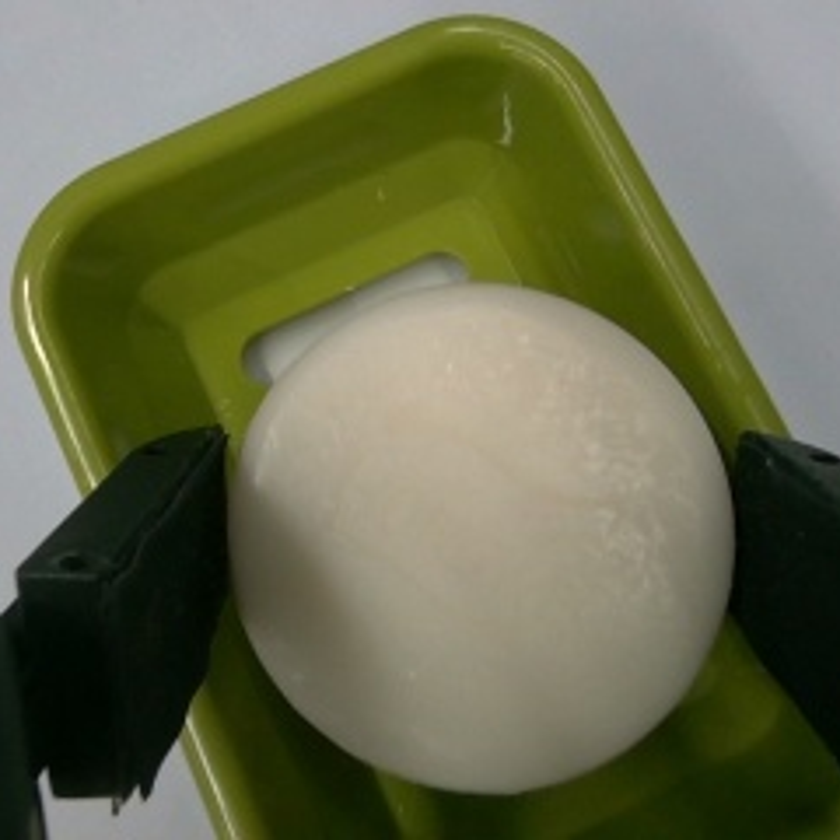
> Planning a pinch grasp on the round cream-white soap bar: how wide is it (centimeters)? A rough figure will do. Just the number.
5
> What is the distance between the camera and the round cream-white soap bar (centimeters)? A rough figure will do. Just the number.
7
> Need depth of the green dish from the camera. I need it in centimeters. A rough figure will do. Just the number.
13
